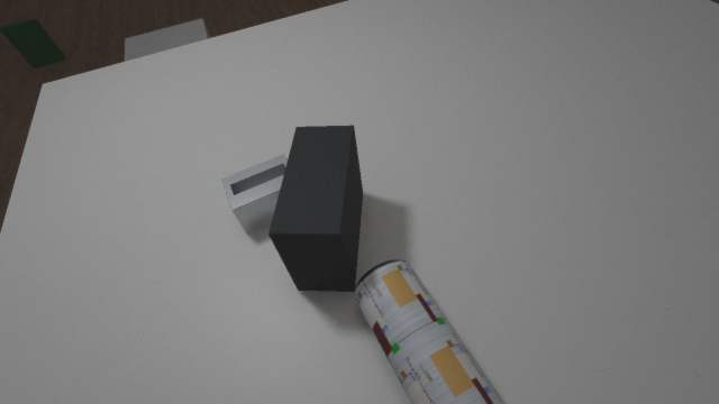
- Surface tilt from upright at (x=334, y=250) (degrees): 0°
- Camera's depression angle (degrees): 52°
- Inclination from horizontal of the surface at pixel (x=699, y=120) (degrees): 0°
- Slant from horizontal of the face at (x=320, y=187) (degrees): 0°
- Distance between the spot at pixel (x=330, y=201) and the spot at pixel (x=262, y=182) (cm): 14 centimeters
